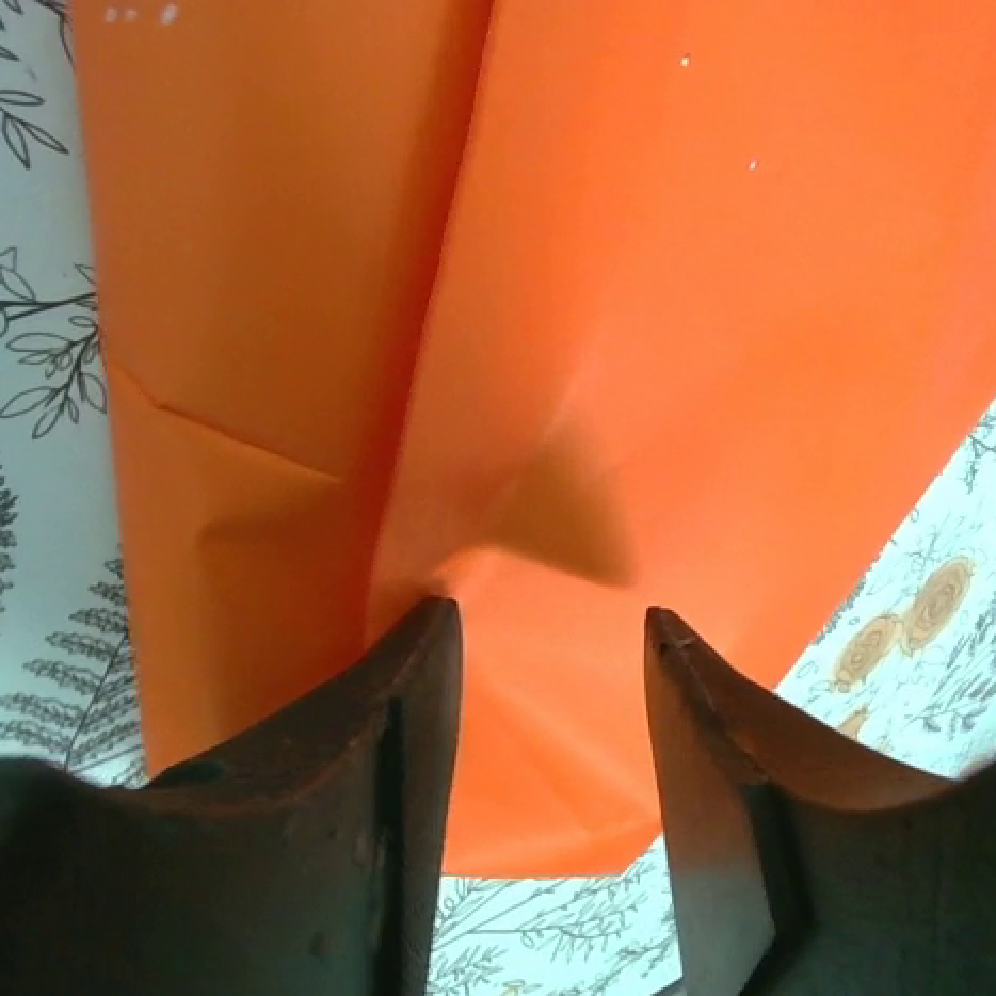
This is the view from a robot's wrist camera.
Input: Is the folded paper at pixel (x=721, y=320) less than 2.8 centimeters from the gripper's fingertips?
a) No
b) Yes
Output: a) No
